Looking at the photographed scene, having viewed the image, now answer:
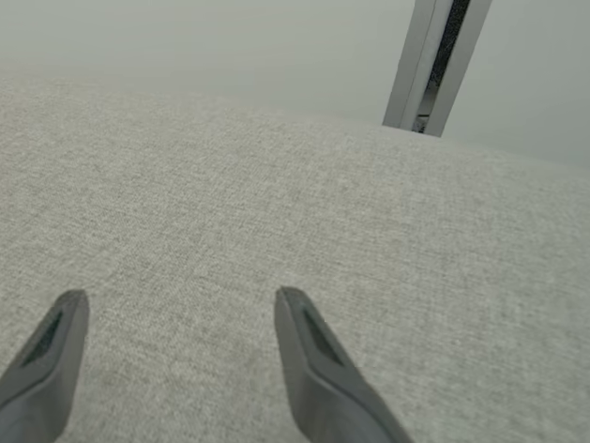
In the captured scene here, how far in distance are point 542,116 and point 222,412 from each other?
0.54 meters

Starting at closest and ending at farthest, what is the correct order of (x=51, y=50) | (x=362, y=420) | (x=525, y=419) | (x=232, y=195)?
1. (x=362, y=420)
2. (x=525, y=419)
3. (x=232, y=195)
4. (x=51, y=50)

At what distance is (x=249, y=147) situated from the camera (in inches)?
8.85

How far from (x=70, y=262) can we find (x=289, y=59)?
1.574 ft

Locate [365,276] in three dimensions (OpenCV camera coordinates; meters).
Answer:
(0.021, 0.017, 0.155)

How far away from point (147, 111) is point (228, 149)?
6.6cm

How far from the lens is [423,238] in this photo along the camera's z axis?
0.18 meters

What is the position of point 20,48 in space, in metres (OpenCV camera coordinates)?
(-0.398, -0.260, 0.626)

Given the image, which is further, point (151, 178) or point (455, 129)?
point (455, 129)

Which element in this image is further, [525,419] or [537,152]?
[537,152]

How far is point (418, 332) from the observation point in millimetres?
138

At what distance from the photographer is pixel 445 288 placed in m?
0.16

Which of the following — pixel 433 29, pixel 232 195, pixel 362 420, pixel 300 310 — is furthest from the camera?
pixel 433 29

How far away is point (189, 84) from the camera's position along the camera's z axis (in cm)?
60.0

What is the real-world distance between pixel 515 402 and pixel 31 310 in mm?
128

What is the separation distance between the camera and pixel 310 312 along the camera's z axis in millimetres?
97

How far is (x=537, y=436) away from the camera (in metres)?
0.12

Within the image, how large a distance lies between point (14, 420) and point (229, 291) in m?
0.08

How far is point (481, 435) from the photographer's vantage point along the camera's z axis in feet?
0.38

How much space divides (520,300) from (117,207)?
0.14 m

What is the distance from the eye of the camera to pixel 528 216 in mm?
209

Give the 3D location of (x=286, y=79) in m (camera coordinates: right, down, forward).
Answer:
(-0.013, -0.168, 0.579)

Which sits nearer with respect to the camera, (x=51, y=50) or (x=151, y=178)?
(x=151, y=178)
